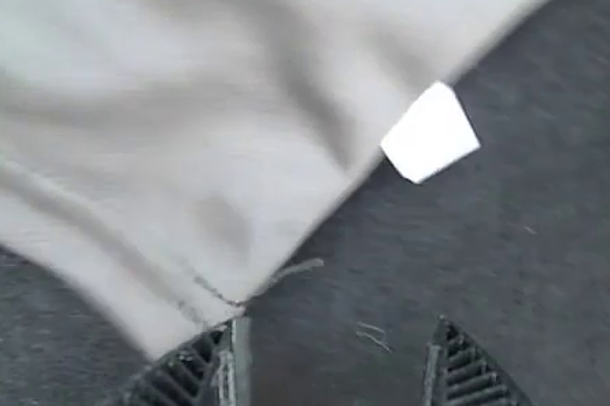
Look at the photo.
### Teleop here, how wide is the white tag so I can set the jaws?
2.5 centimetres

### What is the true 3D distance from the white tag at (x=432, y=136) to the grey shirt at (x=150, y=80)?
7.9 centimetres

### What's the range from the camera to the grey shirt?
15.3 centimetres

